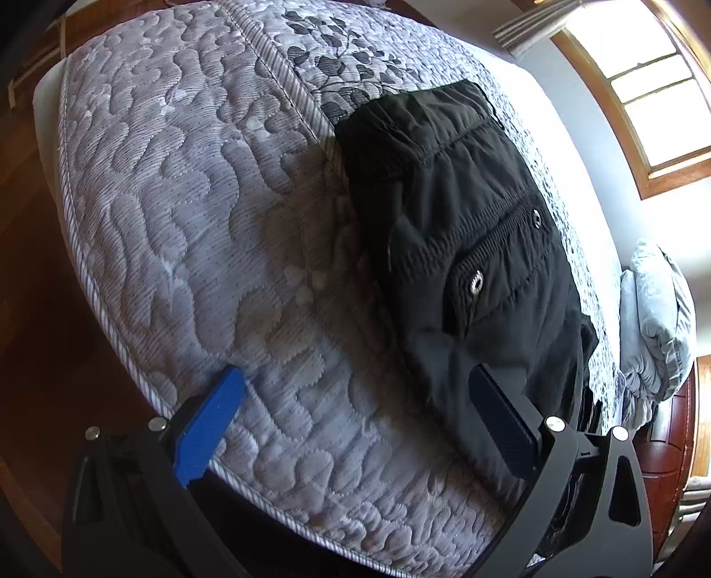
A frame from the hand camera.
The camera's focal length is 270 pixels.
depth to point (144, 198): 88 mm
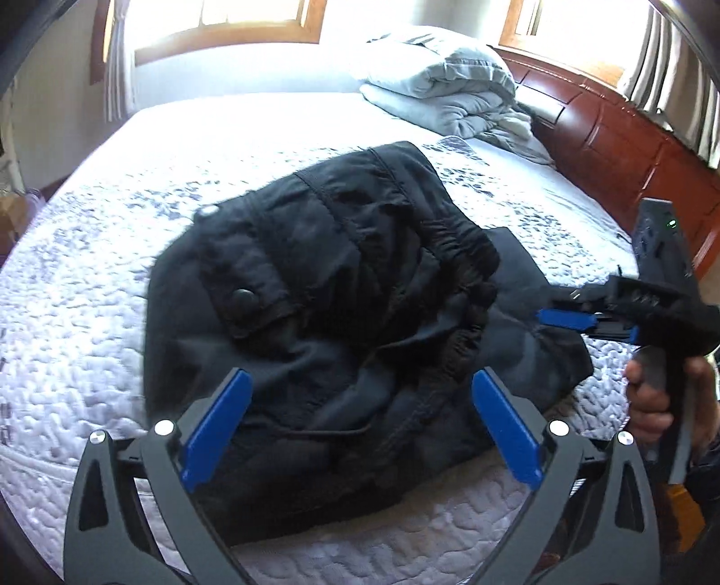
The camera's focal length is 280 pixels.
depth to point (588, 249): 462 mm
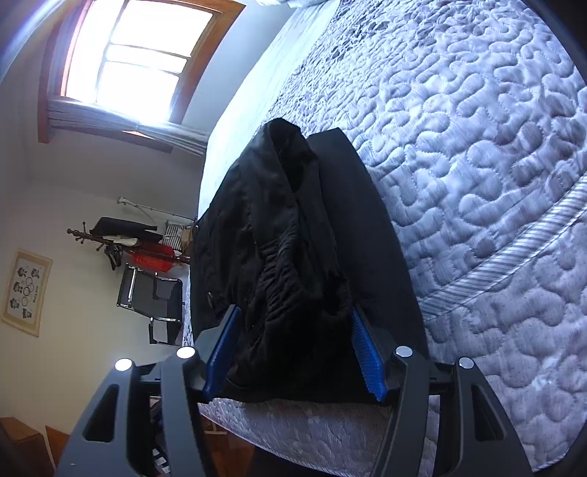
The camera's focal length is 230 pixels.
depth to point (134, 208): 2252 mm
